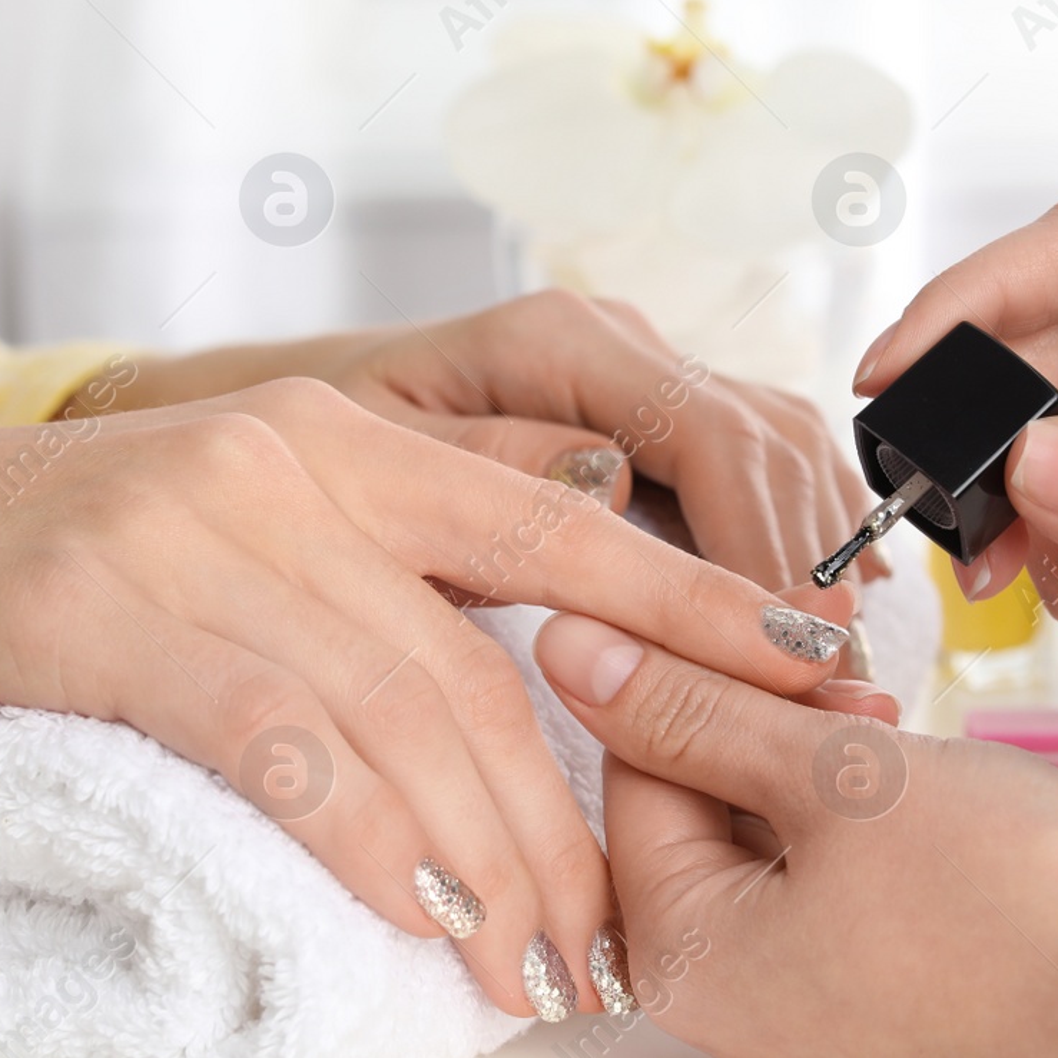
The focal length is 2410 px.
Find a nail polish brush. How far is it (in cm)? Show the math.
Location: (947, 445)
Opposite edges: (826, 586), (1005, 347)
Size in pixels = sqrt((1005 - 826)**2 + (586 - 347)**2) = 299 px
Physical size ~ 5.3 cm
Depth = focal length * physical size / size in pixels = 2410 * 5.3 / 299 = 42.7 cm
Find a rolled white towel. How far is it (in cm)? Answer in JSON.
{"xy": [20, 911], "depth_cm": 42.1}
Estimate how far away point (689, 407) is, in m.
0.548
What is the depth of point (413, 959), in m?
0.412
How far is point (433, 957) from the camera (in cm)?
41.7
